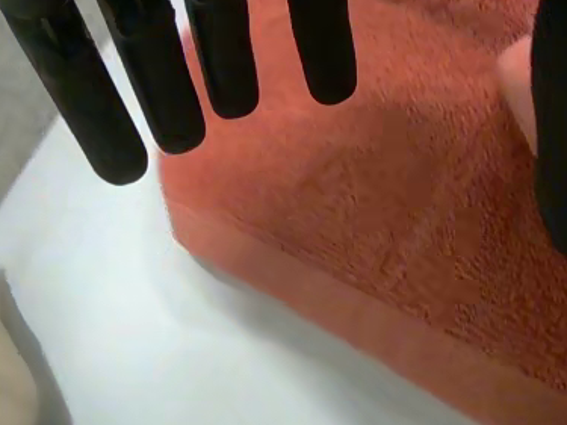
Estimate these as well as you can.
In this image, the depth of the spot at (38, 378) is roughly 292 millimeters.
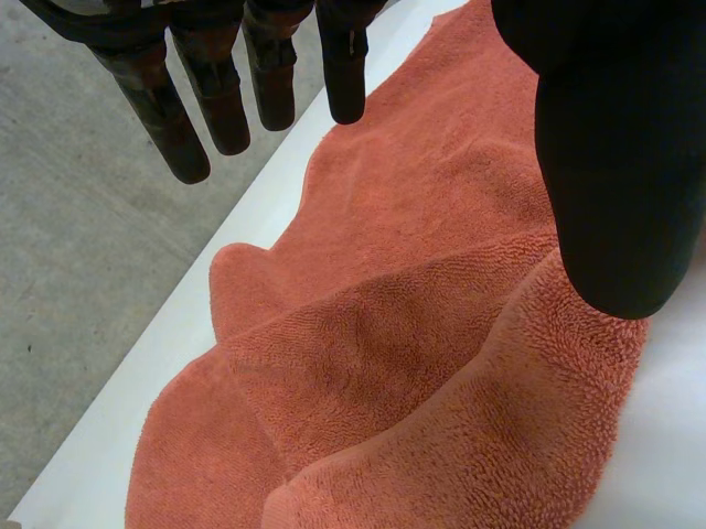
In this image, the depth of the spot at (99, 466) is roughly 420 millimeters.
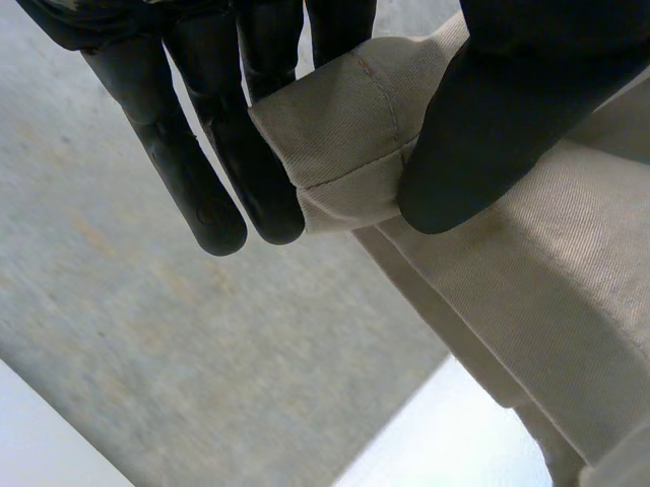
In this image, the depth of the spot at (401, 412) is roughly 733 millimeters.
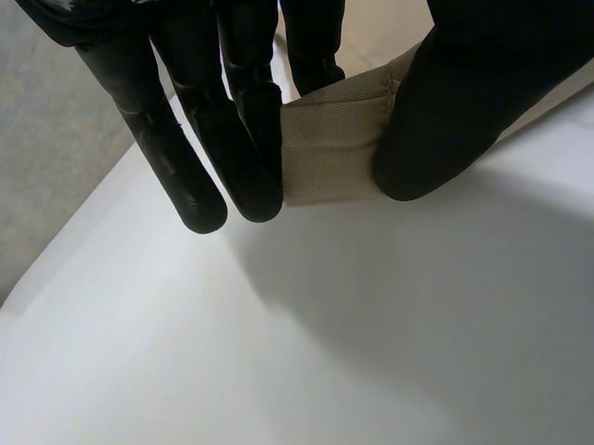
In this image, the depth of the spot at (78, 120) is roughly 483 millimeters.
